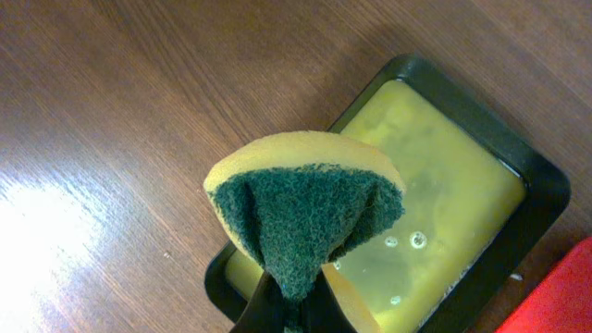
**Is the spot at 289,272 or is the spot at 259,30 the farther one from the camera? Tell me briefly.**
The spot at 259,30, I'd say.

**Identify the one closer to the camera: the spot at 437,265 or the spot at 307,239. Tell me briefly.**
the spot at 307,239

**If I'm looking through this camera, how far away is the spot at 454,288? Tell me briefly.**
27.4 cm, roughly.

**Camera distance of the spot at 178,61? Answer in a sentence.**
I'd say 30.7 cm.

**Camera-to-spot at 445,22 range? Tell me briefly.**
Approximately 30.5 cm.

